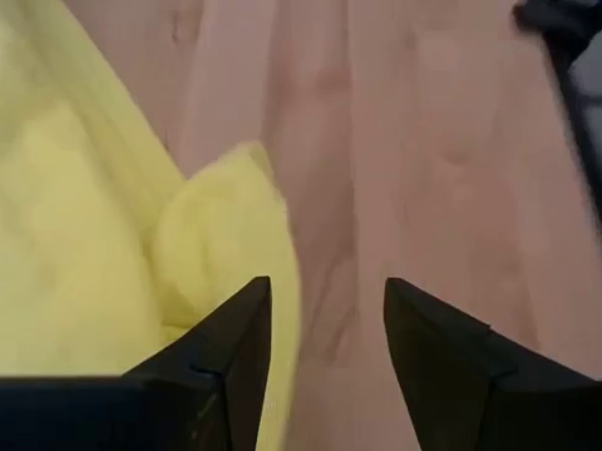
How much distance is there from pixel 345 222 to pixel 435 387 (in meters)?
0.133

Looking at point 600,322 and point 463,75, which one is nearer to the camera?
point 600,322

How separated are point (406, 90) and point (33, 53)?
0.205 metres

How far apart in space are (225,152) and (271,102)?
43mm

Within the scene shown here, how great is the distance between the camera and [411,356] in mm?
87

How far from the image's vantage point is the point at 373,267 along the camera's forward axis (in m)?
0.197

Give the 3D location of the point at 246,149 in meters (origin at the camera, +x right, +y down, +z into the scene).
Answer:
(-0.028, -0.039, 0.211)

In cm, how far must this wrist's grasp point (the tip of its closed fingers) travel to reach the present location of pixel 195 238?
8.0

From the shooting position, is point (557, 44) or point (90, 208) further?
point (557, 44)

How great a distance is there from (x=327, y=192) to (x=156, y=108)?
10.0 centimetres

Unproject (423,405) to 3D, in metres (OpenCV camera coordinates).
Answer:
(0.025, 0.037, 0.082)

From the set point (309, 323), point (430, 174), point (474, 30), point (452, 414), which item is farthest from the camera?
point (474, 30)

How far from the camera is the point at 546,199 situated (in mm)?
237

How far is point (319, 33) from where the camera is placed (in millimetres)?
259

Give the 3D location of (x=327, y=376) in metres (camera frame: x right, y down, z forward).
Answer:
(0.011, 0.064, 0.171)

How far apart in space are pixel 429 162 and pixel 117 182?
0.164 meters

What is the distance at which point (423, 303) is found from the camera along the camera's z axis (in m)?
0.088

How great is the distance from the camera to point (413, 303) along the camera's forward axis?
0.288 feet

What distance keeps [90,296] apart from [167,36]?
0.160 m

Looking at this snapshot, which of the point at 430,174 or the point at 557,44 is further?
the point at 557,44

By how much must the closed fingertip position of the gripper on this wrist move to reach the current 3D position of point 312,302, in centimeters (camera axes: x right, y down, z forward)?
(-0.5, 1.5, 7.4)

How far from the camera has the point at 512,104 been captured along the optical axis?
0.266 m

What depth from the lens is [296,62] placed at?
24.5cm

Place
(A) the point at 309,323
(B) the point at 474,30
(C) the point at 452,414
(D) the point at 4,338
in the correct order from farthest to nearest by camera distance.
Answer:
(B) the point at 474,30 → (A) the point at 309,323 → (D) the point at 4,338 → (C) the point at 452,414

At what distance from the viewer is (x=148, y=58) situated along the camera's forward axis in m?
0.225

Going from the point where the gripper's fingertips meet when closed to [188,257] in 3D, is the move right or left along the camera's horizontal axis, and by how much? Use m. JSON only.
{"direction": "left", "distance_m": 0.055}

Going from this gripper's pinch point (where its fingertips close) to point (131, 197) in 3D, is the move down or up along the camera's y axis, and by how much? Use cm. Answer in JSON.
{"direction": "up", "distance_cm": 3.3}
